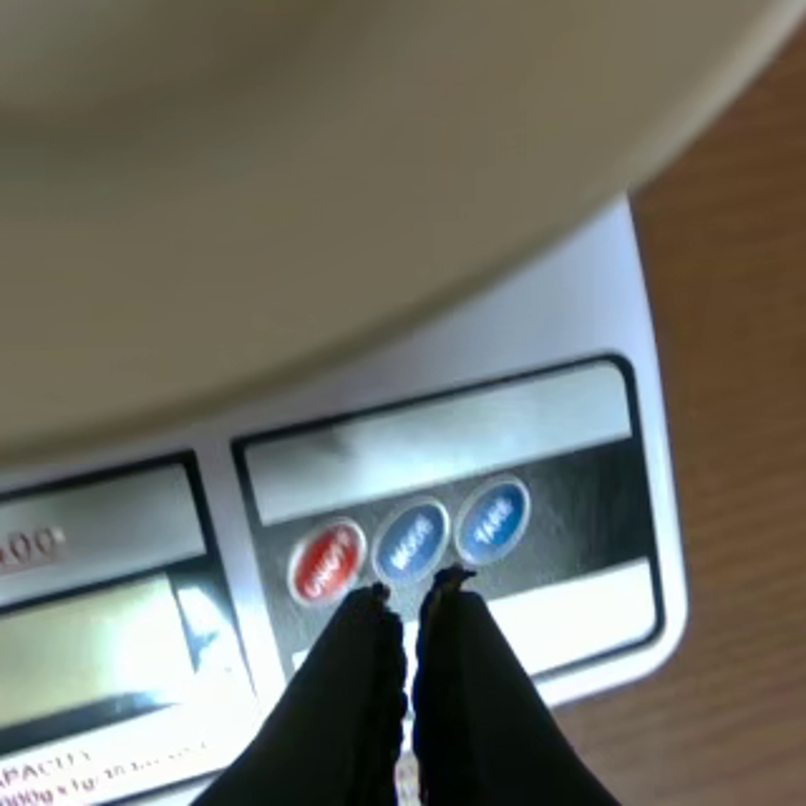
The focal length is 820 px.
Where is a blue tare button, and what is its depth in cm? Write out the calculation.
Pixel: (494, 517)
Edges: (473, 561), (515, 478)
Size in the image = sqrt((515 - 473)**2 + (561 - 478)**2) = 93 px
Real size ~ 1.6 cm
Depth = focal length * real size / size in the image = 820 * 1.6 / 93 = 14.1 cm
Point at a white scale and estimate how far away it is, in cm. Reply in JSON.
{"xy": [13, 633], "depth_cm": 12.5}
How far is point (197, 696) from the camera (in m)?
0.132
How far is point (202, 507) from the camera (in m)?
0.129
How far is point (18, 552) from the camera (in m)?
0.124
